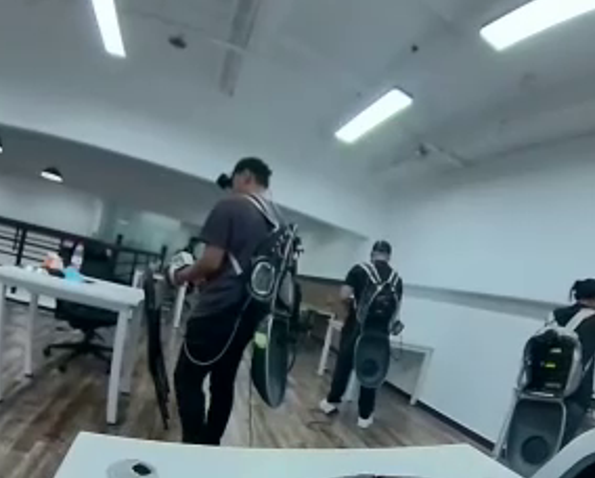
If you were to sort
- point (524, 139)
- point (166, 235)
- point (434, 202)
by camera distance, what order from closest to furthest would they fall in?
point (524, 139) → point (434, 202) → point (166, 235)

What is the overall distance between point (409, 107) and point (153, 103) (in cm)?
309.7

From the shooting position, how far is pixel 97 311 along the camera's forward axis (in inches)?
93.62

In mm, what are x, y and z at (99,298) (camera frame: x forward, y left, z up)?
(1665, 1094, -273)

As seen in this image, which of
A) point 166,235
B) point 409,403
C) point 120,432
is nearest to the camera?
point 120,432

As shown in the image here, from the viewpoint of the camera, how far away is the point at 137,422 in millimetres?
1696

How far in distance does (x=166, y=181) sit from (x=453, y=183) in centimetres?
388.3

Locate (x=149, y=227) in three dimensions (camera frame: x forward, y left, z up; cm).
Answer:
(479.6, 218.9, 22.8)

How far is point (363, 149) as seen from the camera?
4622 millimetres

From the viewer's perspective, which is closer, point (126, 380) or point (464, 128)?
point (126, 380)

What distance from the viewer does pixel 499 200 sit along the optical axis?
2.937 m

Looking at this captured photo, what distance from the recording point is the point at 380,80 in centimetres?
325.3

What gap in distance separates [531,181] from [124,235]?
17.078ft

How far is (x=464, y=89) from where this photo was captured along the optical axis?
109.64 inches

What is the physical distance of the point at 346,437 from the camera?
80.94 inches

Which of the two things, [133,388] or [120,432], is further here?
[133,388]

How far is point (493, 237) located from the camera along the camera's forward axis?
286.7 cm

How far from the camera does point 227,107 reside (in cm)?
436.0

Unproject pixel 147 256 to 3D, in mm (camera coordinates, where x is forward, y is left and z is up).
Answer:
(4749, 2229, -195)

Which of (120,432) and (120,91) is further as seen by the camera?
(120,91)

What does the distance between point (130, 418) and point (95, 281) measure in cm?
89.4

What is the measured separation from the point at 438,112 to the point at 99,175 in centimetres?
438.4

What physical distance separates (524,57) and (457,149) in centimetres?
142.1
